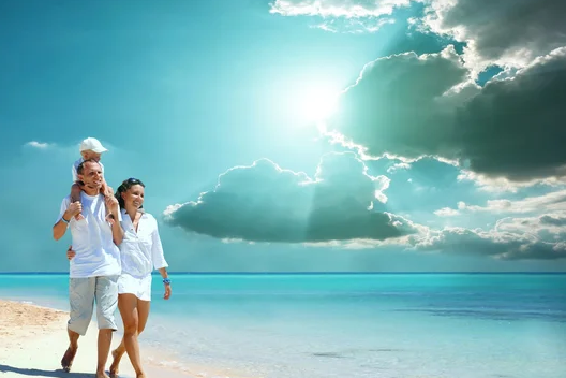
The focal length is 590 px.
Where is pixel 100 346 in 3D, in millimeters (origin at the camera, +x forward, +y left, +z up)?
(5092, 1577, -1356)

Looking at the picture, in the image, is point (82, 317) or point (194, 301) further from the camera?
point (194, 301)

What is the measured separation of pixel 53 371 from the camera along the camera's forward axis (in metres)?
5.60

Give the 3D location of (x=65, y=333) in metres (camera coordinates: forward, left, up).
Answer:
(9.53, 3.51, -2.33)

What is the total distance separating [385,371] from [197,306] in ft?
51.0

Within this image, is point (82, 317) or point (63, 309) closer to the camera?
point (82, 317)

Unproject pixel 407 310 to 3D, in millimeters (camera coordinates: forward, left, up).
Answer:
(21988, -4680, -4561)

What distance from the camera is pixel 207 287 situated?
5672 cm

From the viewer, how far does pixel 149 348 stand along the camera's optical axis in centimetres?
976

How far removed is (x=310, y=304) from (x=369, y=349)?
15.7 m

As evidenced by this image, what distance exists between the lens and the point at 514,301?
1175 inches

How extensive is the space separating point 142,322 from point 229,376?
8.52ft

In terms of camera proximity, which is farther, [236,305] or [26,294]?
[26,294]

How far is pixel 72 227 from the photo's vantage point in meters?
4.98

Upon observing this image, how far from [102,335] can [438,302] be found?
25.7 metres

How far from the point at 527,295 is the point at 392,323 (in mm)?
23736

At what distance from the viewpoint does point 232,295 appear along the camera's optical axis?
3588 cm

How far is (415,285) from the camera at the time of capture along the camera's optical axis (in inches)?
2695

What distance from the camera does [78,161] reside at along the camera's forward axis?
5.06 meters

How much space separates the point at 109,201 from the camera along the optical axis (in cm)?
495

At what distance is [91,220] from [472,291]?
4281 cm

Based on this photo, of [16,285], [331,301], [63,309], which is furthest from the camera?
[16,285]

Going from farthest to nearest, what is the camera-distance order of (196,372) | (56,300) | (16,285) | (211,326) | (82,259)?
(16,285) > (56,300) > (211,326) > (196,372) > (82,259)
